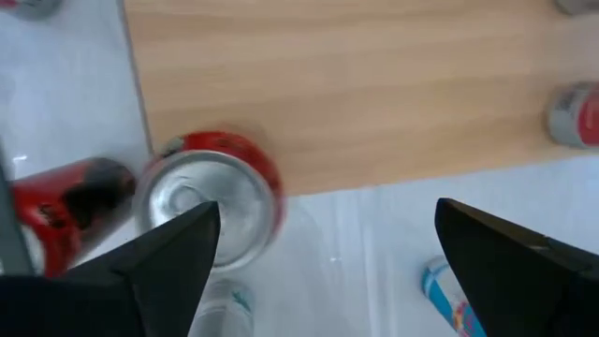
up or down in the picture so the gripper points at the red can at (211, 167)
up
Distance the end effector must still advance to come level with the red can at (211, 167)? Spell it out.
two centimetres
How much lateral travel brings the tool tip in line with the red can at (211, 167)? Spell it out.
five centimetres left
